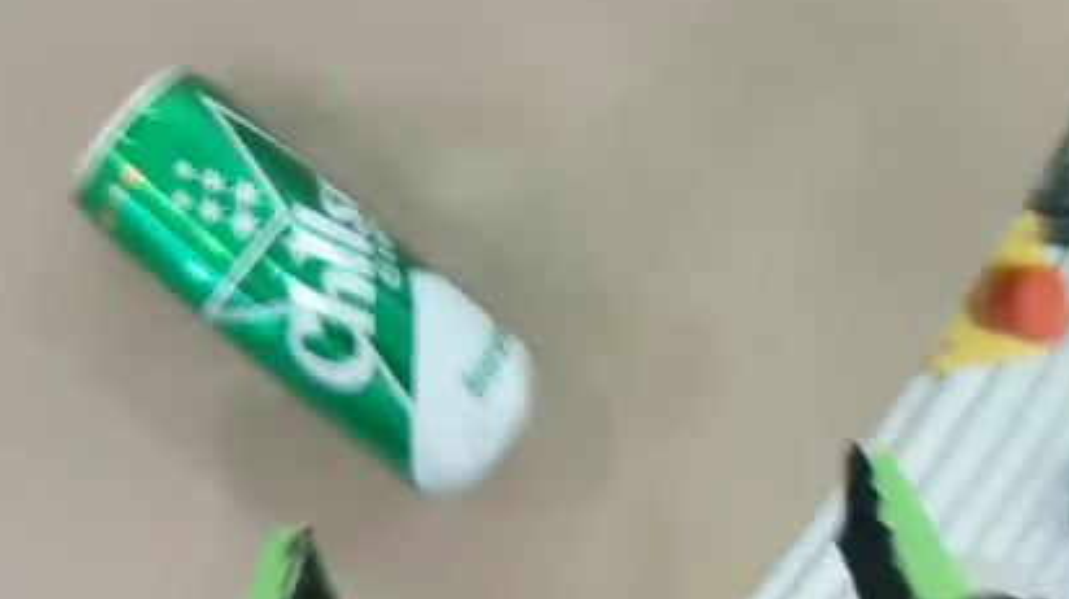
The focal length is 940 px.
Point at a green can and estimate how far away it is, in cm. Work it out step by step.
Position in the image: (255, 242)
Edge pixels: (111, 119), (507, 449)
Size in the image = sqrt((507 - 111)^2 + (449 - 119)^2) = 515 px
Actual size: about 13.8 cm
Distance = focal length * actual size / size in the image = 940 * 13.8 / 515 = 25.2 cm
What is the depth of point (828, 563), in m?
0.475
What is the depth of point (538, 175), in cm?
30.2
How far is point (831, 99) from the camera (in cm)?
32.3
